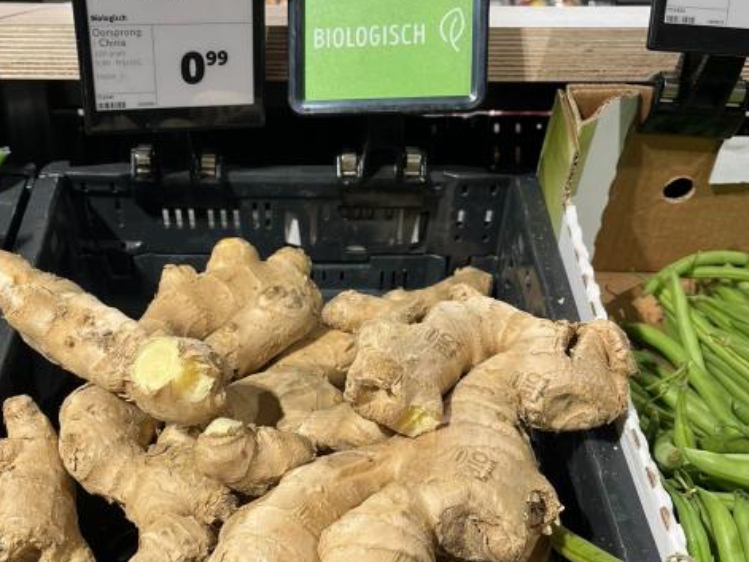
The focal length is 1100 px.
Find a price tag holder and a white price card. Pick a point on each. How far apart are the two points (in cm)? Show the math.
Price tag holder: pixel (388, 34), depth ≈ 54.1 cm
White price card: pixel (169, 42), depth ≈ 54.3 cm
Difference across the image ≈ 10.8 cm
Depth difference = 54.3 − 54.1 = 0.2 cm
Total distance = √(difference across the image² + depth difference²) = √(10.8² + 0.2²) = 10.8 cm
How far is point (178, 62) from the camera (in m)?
0.549
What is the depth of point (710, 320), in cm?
63.4
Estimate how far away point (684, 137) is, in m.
0.609
